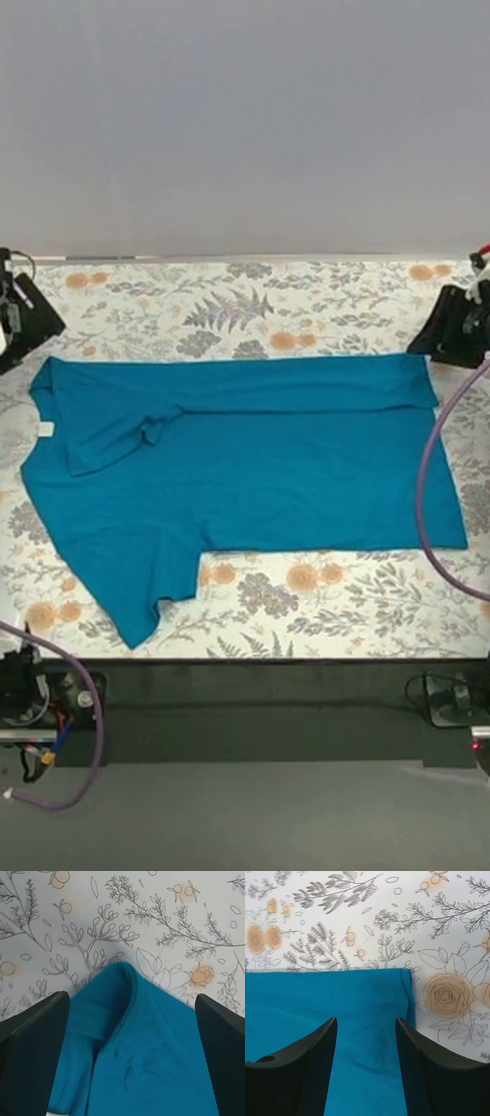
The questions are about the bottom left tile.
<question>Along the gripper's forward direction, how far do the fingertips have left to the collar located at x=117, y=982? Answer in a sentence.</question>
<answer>Along the gripper's pointing direction, the collar located at x=117, y=982 lies ahead of the fingertips by 33 millimeters.</answer>
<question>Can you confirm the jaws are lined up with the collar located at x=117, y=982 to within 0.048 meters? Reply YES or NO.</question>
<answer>YES</answer>
